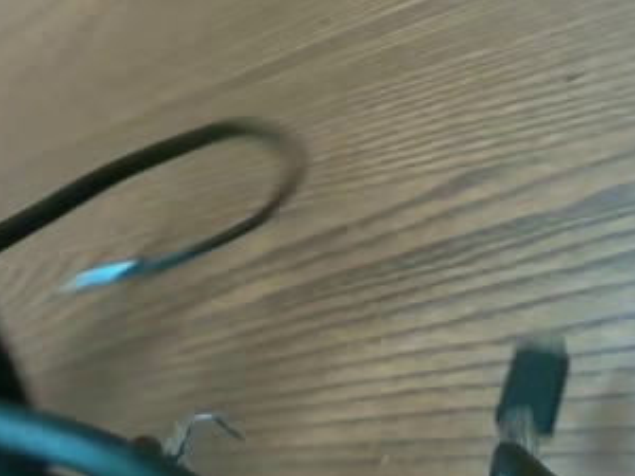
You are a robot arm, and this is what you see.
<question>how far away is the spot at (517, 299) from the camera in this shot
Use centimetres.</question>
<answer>~22.8 centimeters</answer>
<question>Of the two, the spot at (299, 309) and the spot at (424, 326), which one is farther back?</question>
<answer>the spot at (299, 309)</answer>
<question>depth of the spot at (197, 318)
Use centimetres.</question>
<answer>~32.7 centimeters</answer>
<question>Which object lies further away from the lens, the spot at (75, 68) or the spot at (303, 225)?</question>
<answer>the spot at (75, 68)</answer>
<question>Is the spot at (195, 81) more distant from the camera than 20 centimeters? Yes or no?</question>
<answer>yes</answer>
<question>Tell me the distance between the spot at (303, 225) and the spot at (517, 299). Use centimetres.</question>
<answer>~10.9 centimeters</answer>
